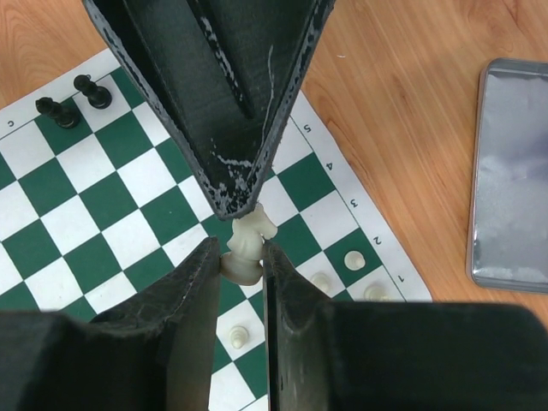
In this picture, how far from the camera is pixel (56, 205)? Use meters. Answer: 0.294 m
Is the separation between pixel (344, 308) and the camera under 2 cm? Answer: No
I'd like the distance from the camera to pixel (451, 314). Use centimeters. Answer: 3.4 cm
